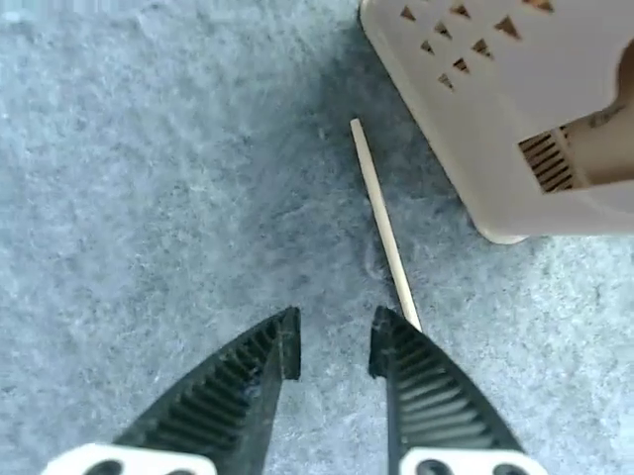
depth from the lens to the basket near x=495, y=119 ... 0.17m
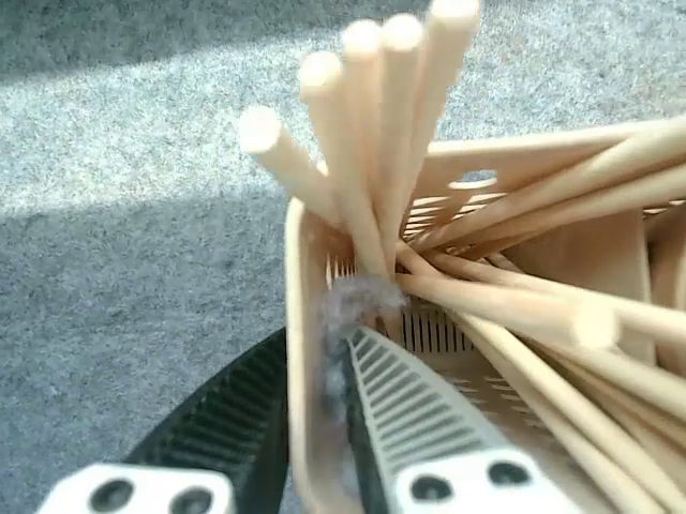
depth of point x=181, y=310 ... 0.26m
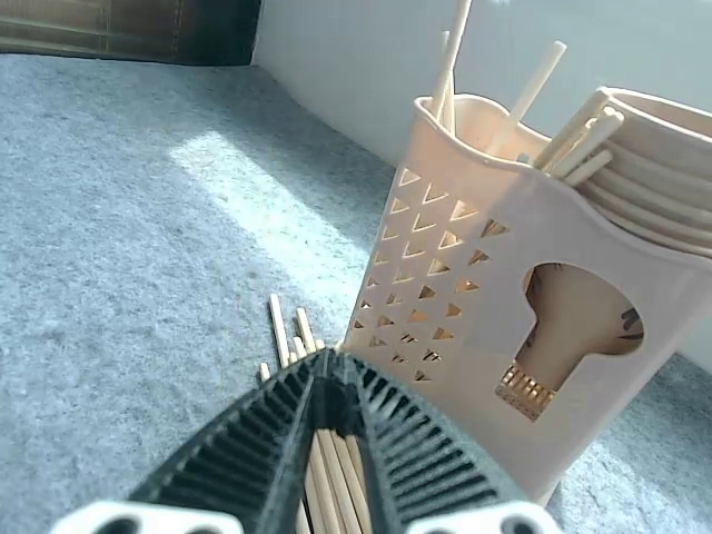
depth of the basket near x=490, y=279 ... 0.22m
